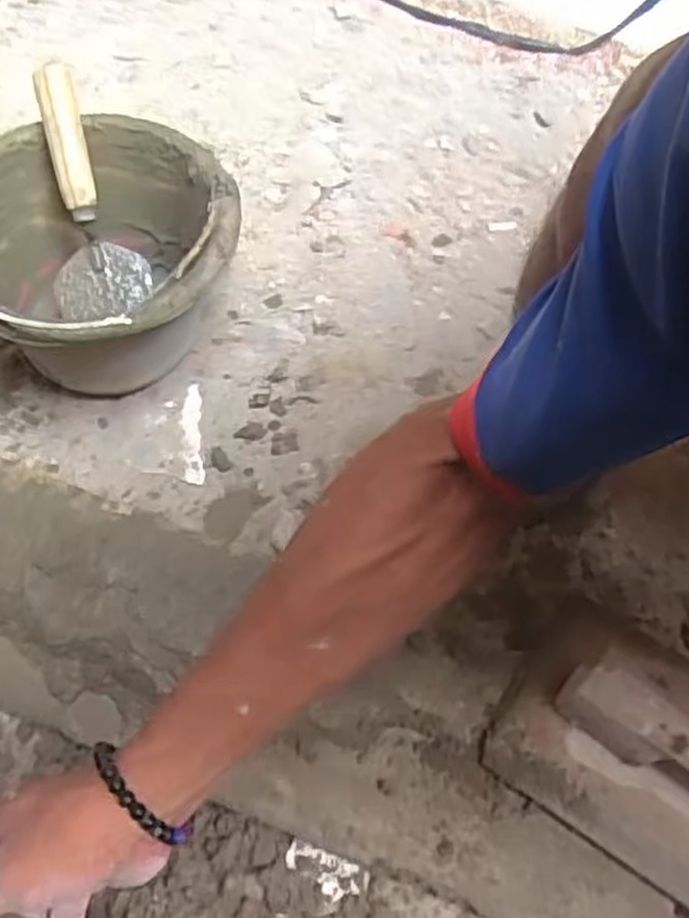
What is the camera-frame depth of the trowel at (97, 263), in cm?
69.8
